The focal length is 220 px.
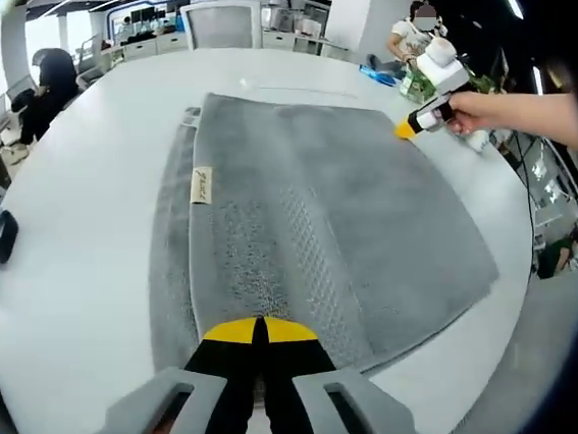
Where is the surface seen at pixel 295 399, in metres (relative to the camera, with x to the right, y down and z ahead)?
(0.004, 0.055, 0.048)

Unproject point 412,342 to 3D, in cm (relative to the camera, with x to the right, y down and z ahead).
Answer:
(9.3, 9.0, 11.9)

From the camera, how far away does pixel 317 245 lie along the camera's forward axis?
0.151 meters

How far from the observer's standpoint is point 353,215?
0.572 feet

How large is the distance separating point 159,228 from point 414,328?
20.7 centimetres

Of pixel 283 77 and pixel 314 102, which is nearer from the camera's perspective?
pixel 314 102

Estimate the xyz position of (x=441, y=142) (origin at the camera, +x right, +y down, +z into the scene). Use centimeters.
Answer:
(39.5, -18.9, 42.4)

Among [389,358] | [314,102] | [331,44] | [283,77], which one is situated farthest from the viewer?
[331,44]

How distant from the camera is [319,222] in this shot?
6.42 inches

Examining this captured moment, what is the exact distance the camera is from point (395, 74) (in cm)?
69.6

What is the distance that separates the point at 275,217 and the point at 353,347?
10.5cm

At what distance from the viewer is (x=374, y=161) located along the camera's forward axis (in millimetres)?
235

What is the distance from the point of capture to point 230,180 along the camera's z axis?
170 millimetres

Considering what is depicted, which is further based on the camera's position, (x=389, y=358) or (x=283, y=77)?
(x=283, y=77)

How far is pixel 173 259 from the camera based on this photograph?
131 millimetres

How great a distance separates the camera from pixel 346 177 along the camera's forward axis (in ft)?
0.658

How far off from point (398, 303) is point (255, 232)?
0.384 feet

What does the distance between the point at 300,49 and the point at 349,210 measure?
4.338m

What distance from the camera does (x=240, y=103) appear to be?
0.247m

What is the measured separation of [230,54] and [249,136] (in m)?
0.653

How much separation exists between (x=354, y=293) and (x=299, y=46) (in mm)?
4363

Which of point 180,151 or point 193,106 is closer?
point 180,151

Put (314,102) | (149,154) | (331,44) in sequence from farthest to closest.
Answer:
(331,44) > (314,102) > (149,154)
